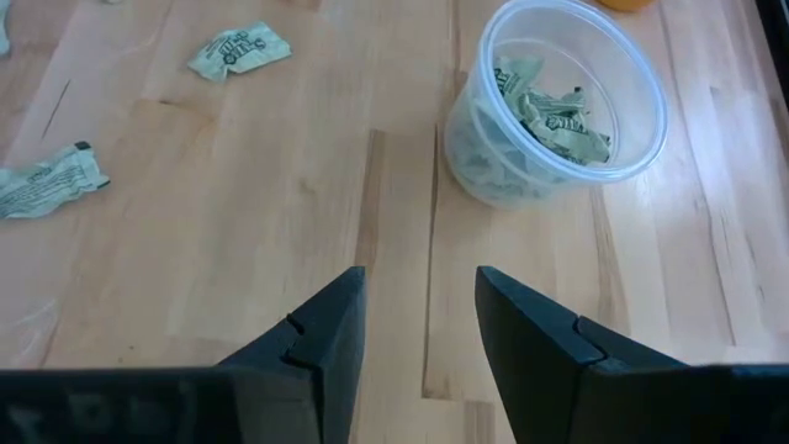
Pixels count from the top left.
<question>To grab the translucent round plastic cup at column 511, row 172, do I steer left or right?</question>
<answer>Right.</answer>
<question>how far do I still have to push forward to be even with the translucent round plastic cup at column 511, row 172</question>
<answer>10.1 cm.</answer>
